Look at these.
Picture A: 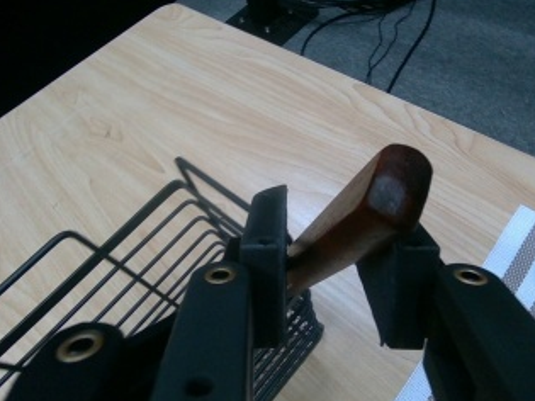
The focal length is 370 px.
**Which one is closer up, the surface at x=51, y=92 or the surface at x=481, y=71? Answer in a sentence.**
Of the surface at x=51, y=92 and the surface at x=481, y=71, the camera is closer to the surface at x=51, y=92.

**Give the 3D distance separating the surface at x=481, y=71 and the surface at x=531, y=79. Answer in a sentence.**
Measured point to point, the surface at x=481, y=71 and the surface at x=531, y=79 are 14.3 centimeters apart.

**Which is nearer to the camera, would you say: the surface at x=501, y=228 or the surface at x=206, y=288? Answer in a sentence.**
In this photo, of the surface at x=501, y=228 and the surface at x=206, y=288, the one closer to the camera is the surface at x=206, y=288.

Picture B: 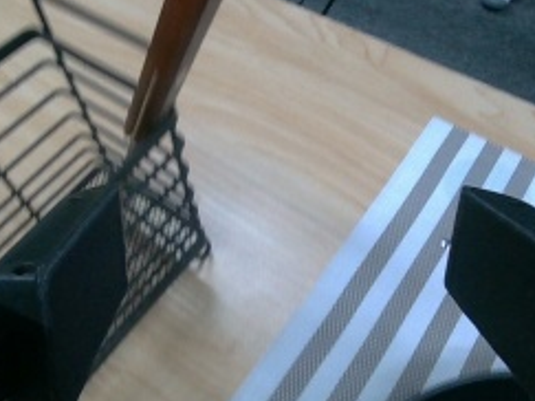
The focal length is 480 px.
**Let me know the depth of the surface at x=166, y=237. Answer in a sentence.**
From the lens, the surface at x=166, y=237 is about 26.9 centimeters away.

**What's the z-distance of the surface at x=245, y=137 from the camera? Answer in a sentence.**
The surface at x=245, y=137 lies at roughly 31.9 centimeters from the camera.

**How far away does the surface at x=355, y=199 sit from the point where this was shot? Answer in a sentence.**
The distance from the camera to the surface at x=355, y=199 is 29.3 centimeters.

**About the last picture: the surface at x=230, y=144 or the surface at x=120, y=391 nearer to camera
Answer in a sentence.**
The nearer to the camera, of the surface at x=230, y=144 and the surface at x=120, y=391, is the surface at x=120, y=391.

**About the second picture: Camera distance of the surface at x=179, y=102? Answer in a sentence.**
The estimated depth of the surface at x=179, y=102 from the camera is 33.6 centimeters.

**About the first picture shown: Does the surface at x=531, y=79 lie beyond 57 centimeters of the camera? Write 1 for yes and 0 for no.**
1

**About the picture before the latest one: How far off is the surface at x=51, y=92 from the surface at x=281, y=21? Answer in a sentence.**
The distance separating the surface at x=281, y=21 and the surface at x=51, y=92 is roughly 122.9 centimeters.

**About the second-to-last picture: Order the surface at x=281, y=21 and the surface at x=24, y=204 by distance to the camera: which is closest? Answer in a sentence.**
Weighing the surface at x=281, y=21 against the surface at x=24, y=204 for camera distance, the nearer is the surface at x=24, y=204.

